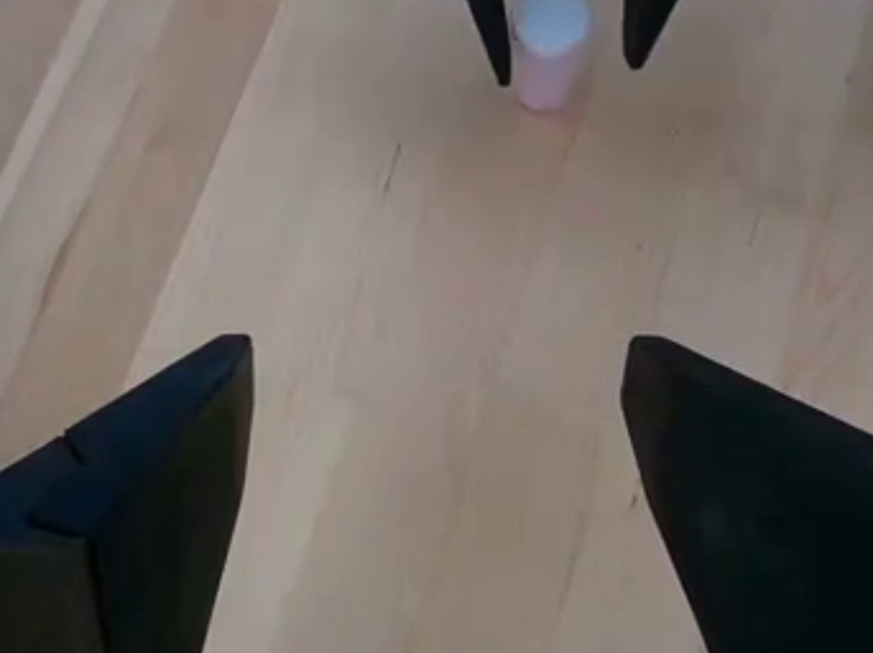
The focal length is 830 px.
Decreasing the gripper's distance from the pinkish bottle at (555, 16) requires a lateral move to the right.
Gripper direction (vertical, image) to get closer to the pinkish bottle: up.
